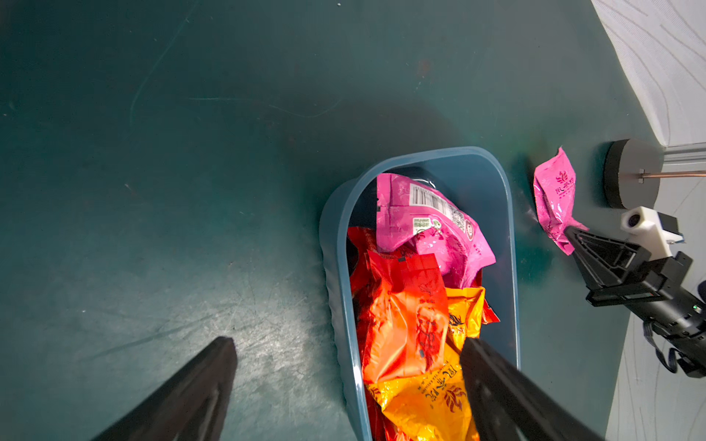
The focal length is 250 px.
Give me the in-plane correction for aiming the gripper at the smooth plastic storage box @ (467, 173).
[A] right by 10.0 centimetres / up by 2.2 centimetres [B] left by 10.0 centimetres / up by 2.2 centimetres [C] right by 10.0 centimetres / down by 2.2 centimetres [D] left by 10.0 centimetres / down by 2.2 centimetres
[A]
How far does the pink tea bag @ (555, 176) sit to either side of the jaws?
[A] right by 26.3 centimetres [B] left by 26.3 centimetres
[A]
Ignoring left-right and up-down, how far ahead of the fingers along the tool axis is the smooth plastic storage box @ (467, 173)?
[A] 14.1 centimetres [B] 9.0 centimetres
[A]
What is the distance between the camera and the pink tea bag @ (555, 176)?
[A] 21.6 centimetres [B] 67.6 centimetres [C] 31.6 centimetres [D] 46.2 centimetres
[C]
